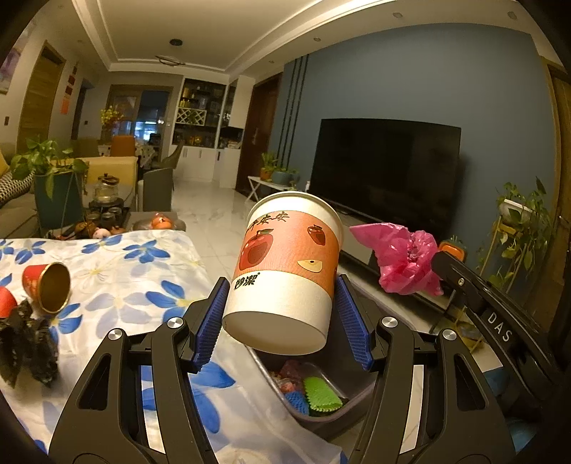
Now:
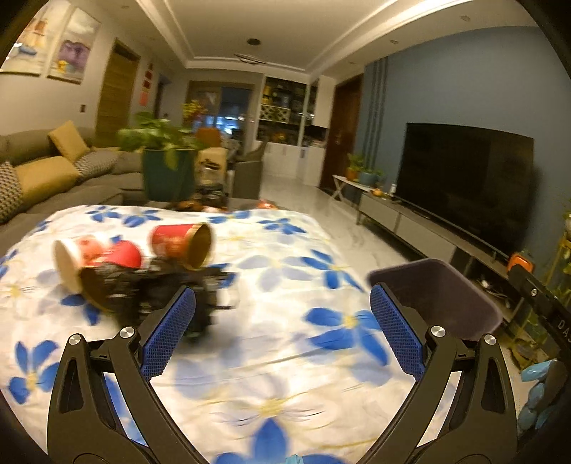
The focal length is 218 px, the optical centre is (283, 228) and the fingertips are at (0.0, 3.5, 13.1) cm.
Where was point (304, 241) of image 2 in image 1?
[161, 269]
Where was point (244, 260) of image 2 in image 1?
[92, 300]
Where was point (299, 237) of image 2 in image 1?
[157, 265]
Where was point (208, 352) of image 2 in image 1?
[58, 399]
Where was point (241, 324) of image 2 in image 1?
[77, 374]
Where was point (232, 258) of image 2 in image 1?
[85, 296]
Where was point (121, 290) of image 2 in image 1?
out of view
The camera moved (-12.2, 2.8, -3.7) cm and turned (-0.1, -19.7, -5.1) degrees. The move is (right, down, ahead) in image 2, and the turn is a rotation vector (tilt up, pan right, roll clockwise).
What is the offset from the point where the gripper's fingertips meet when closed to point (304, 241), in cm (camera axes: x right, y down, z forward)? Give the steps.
In image 1: (161, 269)
Lens distortion: too large to triangulate
Estimated depth ~ 38.2 cm
Right of the camera = (x - centre x) * depth / focal length = (304 - 283) * 38.2 / 218 = 3.7 cm
Down from the camera = (y - centre y) * depth / focal length = (241 - 228) * 38.2 / 218 = 2.3 cm
Offset = (right, down, depth) - fingertips = (3.7, 2.3, 38.2) - (0.0, 3.5, 13.1) = (3.7, -1.2, 25.1) cm
Between the fingers? no
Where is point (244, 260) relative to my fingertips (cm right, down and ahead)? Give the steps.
In image 1: (92, 300)
Lens distortion: too large to triangulate
Estimated depth ~ 30.0 cm
Right of the camera = (x - centre x) * depth / focal length = (244 - 283) * 30.0 / 218 = -5.4 cm
Down from the camera = (y - centre y) * depth / focal length = (260 - 228) * 30.0 / 218 = 4.4 cm
Offset = (right, down, depth) - fingertips = (-5.4, 4.4, 30.0) - (0.0, 3.5, 13.1) = (-5.4, 0.9, 16.9) cm
Between the fingers? no
